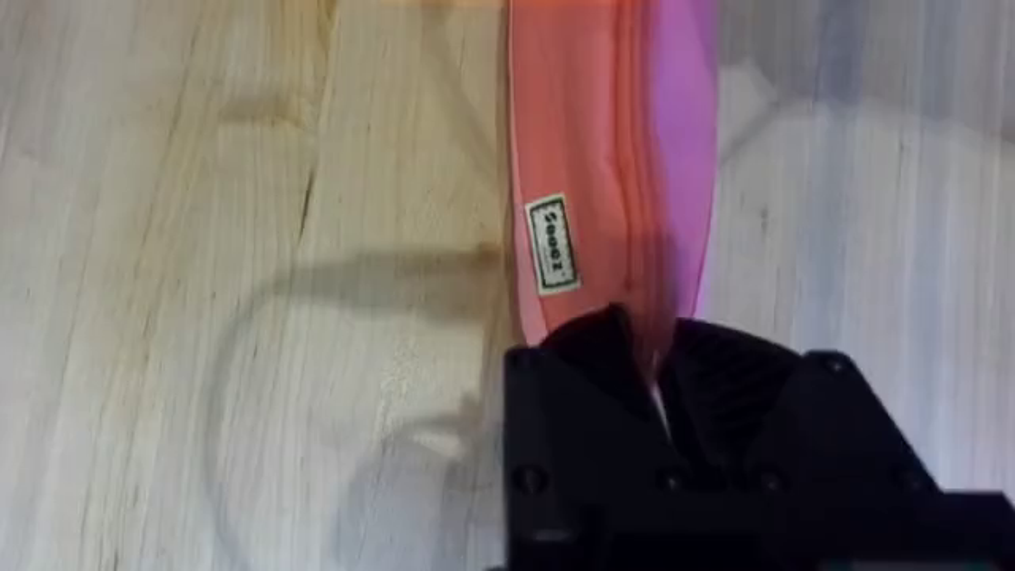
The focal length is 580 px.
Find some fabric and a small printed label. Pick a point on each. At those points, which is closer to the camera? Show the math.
Fabric: pixel (611, 65), depth ~ 19.0 cm
Small printed label: pixel (559, 279), depth ~ 21.7 cm
Depths: 19.0 < 21.7
Answer: fabric
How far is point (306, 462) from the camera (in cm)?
25.0
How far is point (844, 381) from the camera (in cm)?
13.3
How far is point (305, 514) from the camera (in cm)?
24.8
